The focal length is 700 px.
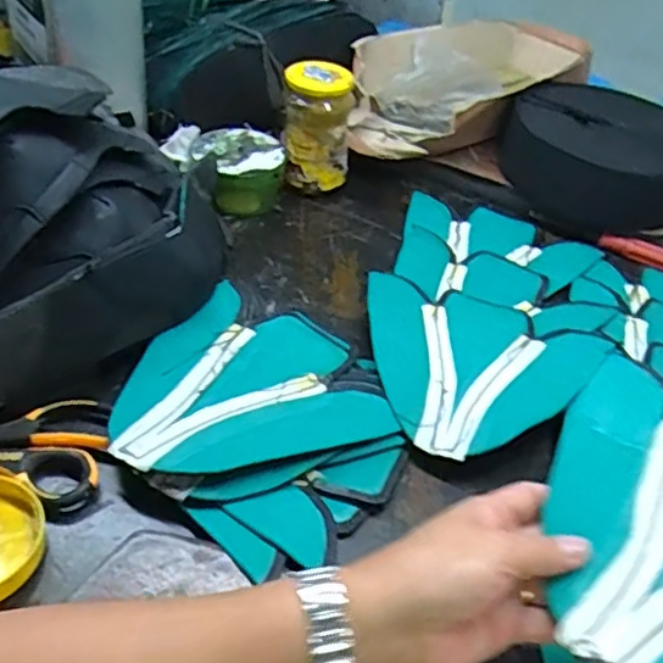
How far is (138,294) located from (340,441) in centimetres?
19.3

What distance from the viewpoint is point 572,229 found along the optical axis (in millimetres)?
760

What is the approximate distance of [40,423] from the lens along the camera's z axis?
1.696ft

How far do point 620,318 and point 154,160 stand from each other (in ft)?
1.503

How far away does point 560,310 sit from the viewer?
0.663 m

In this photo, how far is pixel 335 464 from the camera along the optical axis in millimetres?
499

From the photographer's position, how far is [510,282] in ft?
2.249

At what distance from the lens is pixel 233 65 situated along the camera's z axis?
0.808m

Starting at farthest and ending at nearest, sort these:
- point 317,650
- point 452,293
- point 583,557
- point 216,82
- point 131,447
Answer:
point 216,82 > point 452,293 > point 131,447 > point 583,557 > point 317,650

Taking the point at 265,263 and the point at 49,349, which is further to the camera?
the point at 265,263

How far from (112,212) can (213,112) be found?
355 mm

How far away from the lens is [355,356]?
58.4 centimetres

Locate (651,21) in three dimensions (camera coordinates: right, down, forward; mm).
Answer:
(637, -617, 1384)

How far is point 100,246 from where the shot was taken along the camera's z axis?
20.97 inches

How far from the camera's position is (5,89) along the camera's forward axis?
0.533 metres

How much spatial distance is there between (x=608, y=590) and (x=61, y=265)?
41.9cm

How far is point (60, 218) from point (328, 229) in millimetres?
302

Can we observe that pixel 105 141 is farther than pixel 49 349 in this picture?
Yes

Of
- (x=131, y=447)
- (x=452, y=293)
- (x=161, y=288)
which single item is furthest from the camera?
(x=452, y=293)

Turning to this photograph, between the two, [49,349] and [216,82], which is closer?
[49,349]

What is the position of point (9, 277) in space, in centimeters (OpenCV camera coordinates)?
(-22.8, -3.8, 49.2)

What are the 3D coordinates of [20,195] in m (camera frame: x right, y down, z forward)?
(-0.221, -0.096, 0.494)

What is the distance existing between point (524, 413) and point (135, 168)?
0.382 meters
